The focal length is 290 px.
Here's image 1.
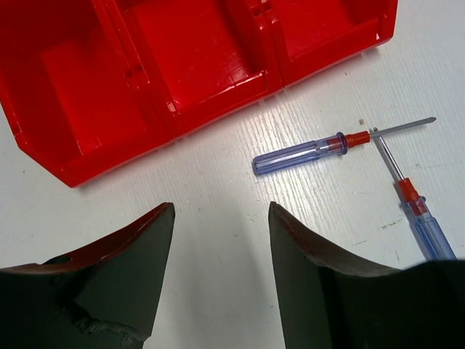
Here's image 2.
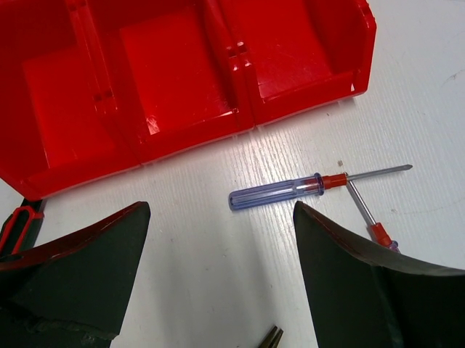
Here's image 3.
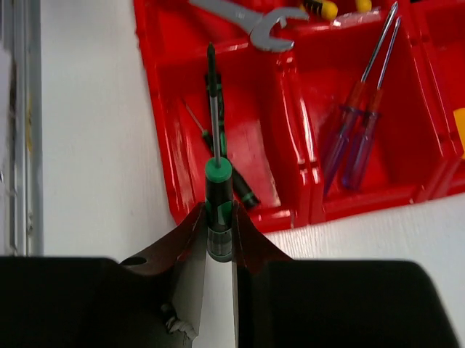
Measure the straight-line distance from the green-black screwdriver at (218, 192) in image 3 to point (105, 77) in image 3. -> 0.287m
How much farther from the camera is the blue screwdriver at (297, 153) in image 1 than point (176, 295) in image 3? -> 0.229m
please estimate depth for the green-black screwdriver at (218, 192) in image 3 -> 0.127m
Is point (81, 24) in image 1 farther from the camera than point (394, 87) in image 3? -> yes
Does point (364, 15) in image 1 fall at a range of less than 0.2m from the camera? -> no
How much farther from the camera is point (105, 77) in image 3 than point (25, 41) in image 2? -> 0.050m
